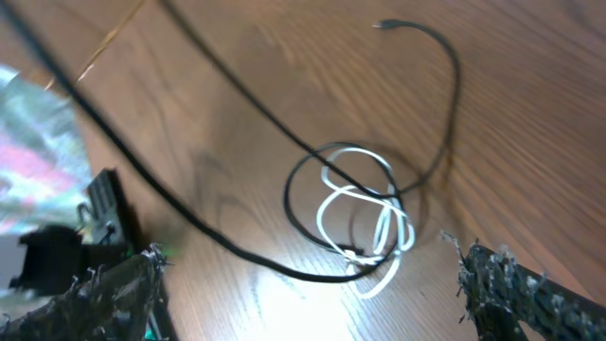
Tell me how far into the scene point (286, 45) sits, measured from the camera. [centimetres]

48.0 centimetres.

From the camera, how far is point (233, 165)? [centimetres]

46.3 centimetres.

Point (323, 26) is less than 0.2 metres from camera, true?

No.

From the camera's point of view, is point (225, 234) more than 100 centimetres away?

No.

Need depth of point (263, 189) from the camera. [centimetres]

42.6 centimetres.

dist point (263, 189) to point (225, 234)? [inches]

3.3 inches.

